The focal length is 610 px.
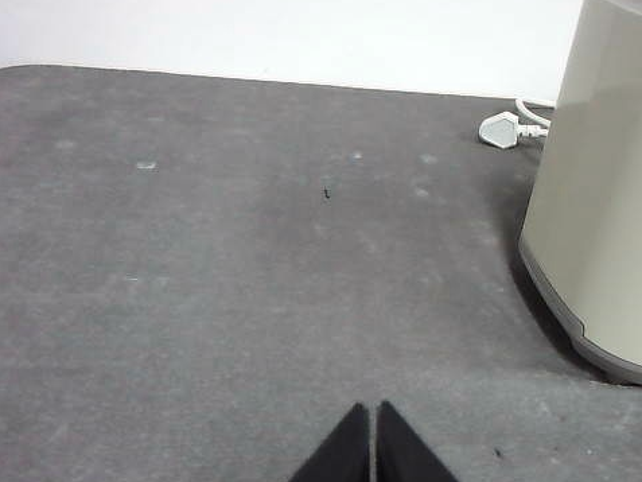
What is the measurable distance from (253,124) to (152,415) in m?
0.376

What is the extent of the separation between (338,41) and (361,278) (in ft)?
1.356

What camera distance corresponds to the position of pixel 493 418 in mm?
283

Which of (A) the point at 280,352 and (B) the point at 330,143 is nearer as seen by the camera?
(A) the point at 280,352

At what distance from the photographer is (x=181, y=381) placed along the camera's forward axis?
0.975 feet

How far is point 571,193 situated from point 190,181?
0.955 ft

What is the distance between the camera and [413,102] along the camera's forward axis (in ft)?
2.284

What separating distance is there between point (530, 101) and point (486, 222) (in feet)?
1.039

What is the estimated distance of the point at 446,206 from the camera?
1.562 ft

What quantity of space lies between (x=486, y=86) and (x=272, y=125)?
0.292m

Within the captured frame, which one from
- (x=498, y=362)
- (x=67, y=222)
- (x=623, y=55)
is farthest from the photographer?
(x=67, y=222)

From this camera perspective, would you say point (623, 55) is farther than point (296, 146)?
No

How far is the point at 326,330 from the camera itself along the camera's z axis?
335mm

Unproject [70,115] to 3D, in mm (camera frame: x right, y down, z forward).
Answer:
(-228, -115, 592)

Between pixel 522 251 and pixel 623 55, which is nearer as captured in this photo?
pixel 623 55

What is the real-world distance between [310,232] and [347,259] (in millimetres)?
42

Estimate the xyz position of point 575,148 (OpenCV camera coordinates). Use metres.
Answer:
(0.130, -0.048, 0.308)

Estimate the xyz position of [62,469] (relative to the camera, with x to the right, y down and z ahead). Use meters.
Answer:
(-0.104, 0.092, 0.253)

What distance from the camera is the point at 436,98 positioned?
71.3 centimetres

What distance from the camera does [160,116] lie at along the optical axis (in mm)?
604

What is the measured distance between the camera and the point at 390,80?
0.733 meters

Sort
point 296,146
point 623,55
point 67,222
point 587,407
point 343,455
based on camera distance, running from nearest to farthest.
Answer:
point 343,455 → point 623,55 → point 587,407 → point 67,222 → point 296,146

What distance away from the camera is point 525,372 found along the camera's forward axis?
0.311 meters
